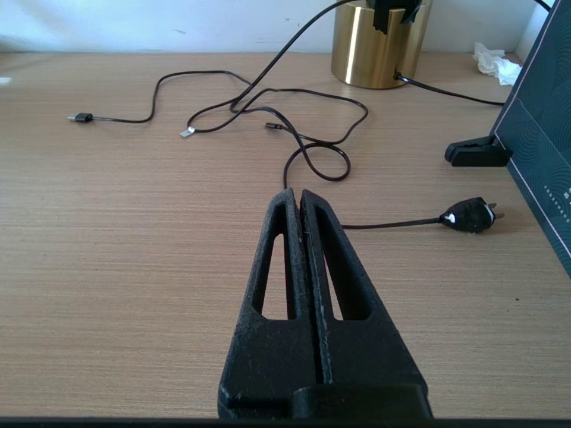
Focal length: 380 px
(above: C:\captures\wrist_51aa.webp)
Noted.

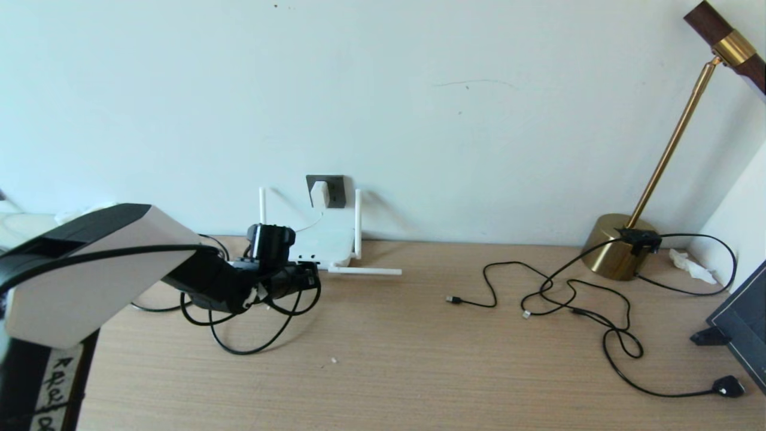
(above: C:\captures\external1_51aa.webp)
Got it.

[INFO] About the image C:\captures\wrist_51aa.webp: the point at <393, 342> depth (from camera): 77 millimeters
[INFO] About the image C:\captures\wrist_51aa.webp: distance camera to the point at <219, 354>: 275 millimeters
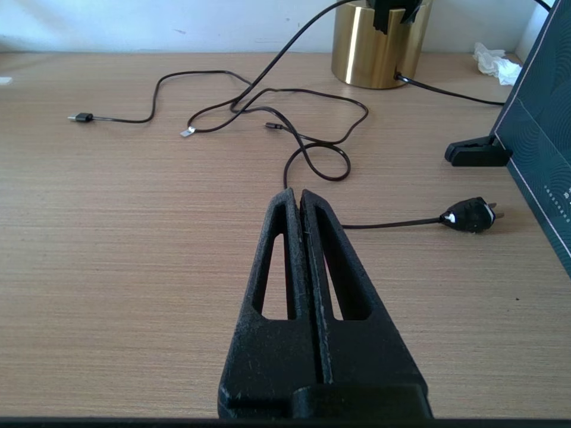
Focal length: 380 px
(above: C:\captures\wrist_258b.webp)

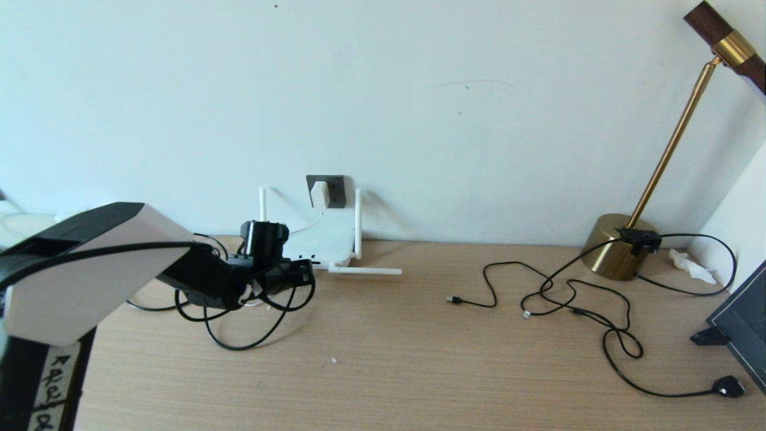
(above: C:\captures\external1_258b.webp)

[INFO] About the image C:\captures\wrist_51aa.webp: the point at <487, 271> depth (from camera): 331 millimeters
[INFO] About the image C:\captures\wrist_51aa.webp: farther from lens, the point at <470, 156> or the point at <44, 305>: the point at <470, 156>
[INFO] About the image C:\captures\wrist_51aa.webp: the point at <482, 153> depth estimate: 413 millimeters
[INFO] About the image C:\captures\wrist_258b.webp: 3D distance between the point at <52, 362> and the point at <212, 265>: 137 millimeters
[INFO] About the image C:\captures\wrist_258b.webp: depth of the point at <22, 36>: 578 millimeters
